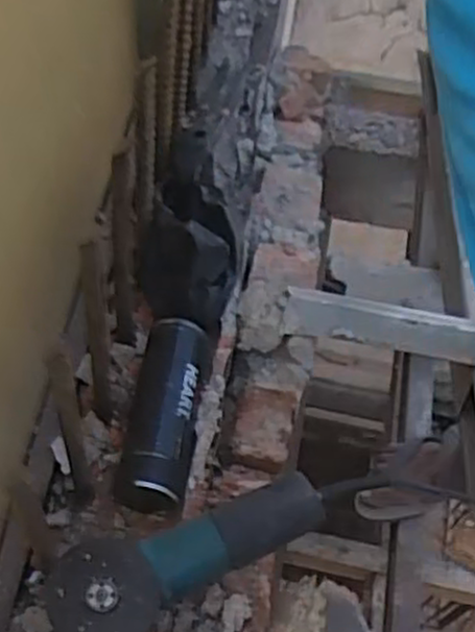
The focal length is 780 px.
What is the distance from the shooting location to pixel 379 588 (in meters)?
1.365

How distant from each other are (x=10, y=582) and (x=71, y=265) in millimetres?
690

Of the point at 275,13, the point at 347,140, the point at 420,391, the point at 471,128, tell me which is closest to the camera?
the point at 471,128

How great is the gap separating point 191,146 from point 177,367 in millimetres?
282

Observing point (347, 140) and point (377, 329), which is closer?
point (377, 329)

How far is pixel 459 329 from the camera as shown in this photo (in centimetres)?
92.4

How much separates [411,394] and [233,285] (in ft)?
1.543

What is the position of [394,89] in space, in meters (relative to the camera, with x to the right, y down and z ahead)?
(0.397, -0.562, 2.152)

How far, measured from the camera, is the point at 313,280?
1061 millimetres

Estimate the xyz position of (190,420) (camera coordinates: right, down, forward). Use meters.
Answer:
(-0.052, 0.117, 0.851)

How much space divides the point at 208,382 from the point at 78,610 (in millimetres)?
313

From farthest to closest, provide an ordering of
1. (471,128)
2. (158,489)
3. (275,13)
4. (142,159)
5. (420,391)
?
(275,13) > (420,391) > (142,159) > (158,489) > (471,128)

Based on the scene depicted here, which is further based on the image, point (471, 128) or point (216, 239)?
point (216, 239)

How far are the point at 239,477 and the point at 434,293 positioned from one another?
59.5 centimetres

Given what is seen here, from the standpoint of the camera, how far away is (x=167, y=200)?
972 millimetres

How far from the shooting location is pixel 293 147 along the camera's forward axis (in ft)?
4.450

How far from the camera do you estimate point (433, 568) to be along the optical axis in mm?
1100

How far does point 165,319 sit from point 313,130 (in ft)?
2.103

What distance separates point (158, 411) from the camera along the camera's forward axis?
82.8 centimetres

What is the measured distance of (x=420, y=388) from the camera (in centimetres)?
126.9

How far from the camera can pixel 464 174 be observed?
1.061 feet

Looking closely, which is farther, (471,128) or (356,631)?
(356,631)

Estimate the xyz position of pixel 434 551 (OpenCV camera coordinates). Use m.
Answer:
(0.290, 0.345, 1.111)
